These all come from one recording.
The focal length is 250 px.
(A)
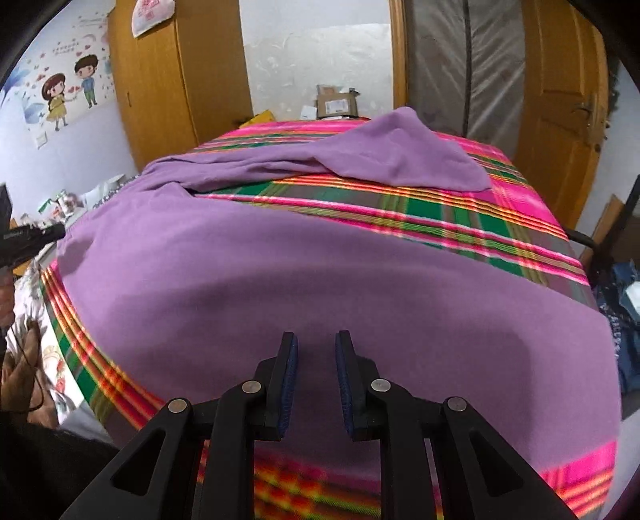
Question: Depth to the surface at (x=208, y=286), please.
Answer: Approximately 15.5 centimetres.

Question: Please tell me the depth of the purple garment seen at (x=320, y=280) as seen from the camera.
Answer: Approximately 15.6 centimetres.

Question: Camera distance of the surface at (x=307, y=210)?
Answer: Approximately 24.1 centimetres.

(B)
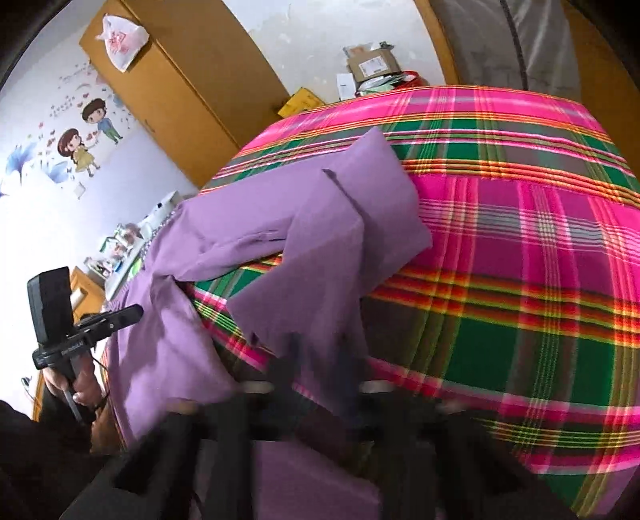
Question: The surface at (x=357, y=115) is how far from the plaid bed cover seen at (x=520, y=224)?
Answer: Approximately 34.9 centimetres.

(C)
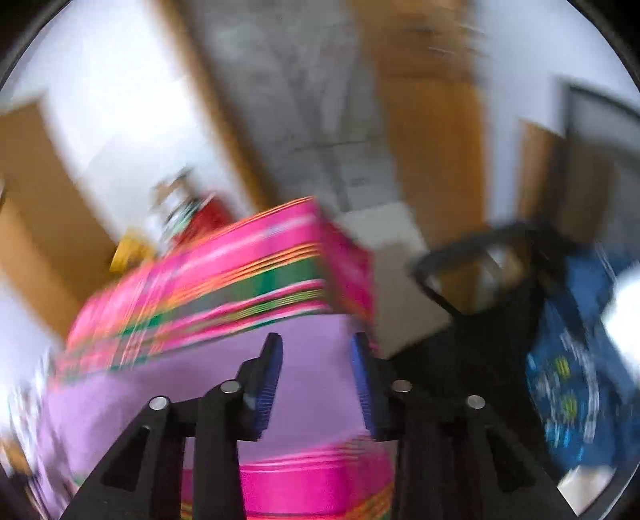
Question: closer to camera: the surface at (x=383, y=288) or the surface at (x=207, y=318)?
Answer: The surface at (x=207, y=318).

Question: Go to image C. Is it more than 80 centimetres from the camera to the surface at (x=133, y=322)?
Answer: Nope.

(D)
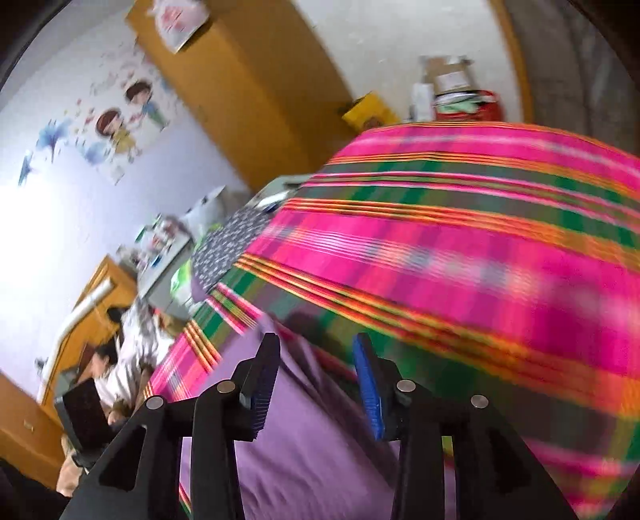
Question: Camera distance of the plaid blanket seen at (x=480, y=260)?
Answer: Approximately 19.0 centimetres.

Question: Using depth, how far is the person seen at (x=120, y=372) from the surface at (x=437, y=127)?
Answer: Approximately 135.6 centimetres.

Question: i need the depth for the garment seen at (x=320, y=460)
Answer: Approximately 13.1 centimetres.

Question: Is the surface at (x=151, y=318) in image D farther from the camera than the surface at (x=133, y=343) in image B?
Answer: Yep.

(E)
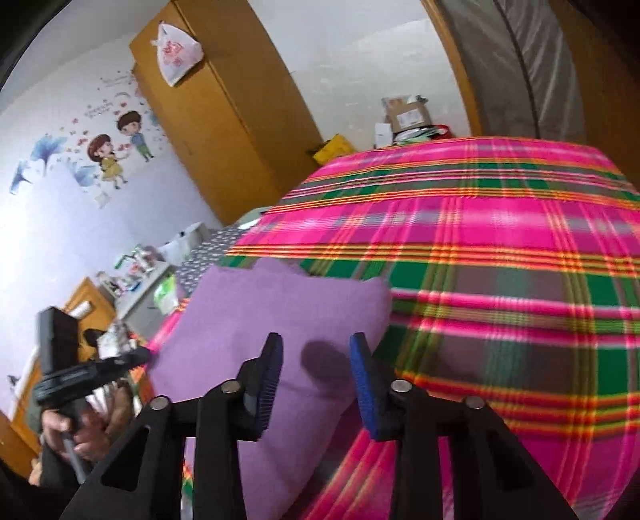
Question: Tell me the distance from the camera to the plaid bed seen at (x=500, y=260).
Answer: Approximately 18.4 centimetres.

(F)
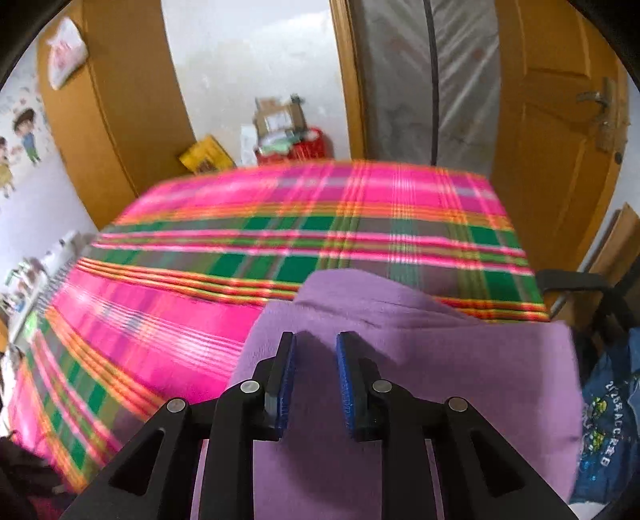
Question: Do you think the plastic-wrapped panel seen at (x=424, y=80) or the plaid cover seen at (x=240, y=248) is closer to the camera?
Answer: The plaid cover.

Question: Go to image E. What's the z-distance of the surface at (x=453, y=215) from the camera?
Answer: Approximately 26.0 centimetres.

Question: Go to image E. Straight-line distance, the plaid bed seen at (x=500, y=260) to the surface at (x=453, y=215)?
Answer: Approximately 9.5 centimetres.

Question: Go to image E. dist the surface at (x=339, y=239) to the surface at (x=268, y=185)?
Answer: Approximately 106.7 centimetres.

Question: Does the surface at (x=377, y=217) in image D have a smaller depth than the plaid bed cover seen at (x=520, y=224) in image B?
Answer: Nope.

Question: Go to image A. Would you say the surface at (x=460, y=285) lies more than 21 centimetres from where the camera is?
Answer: Nope.

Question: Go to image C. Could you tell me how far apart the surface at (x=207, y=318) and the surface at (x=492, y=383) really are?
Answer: Approximately 46.4 centimetres.

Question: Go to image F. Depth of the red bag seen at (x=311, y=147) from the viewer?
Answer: Approximately 97.3 centimetres.

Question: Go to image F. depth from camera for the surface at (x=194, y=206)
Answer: Approximately 37.3 centimetres.

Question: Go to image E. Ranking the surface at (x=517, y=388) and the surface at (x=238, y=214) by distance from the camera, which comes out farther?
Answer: The surface at (x=238, y=214).

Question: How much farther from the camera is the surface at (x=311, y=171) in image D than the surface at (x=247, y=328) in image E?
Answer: 96.5 centimetres.

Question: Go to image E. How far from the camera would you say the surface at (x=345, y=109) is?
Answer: Approximately 124.8 centimetres.

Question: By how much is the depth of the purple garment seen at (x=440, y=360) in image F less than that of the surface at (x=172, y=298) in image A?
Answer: 4.6 centimetres.

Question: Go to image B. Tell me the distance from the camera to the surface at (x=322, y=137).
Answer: Approximately 36.1 centimetres.

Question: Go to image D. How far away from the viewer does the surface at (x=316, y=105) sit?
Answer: Approximately 104.8 centimetres.

